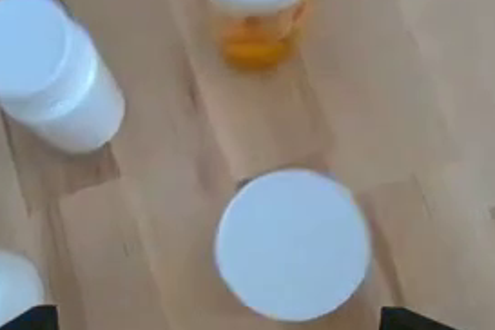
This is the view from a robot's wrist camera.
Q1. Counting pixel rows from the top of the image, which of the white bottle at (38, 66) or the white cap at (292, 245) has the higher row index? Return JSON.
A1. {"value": "the white cap"}

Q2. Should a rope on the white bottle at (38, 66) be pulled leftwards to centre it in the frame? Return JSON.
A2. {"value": "no"}

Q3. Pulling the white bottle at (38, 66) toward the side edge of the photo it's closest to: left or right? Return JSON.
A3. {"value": "left"}

